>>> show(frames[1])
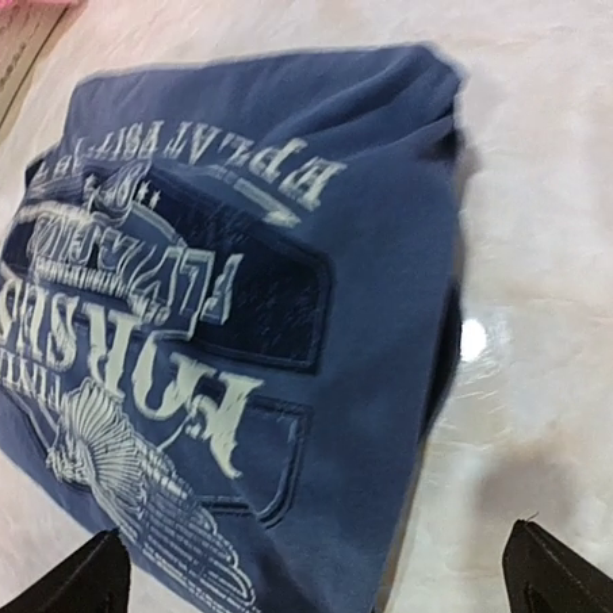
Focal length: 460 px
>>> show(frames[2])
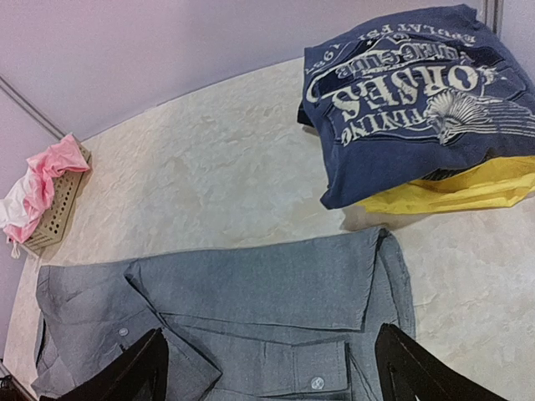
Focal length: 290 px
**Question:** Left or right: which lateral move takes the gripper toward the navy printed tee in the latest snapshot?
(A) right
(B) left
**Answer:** A

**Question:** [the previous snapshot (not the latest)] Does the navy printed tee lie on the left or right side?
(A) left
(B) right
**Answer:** A

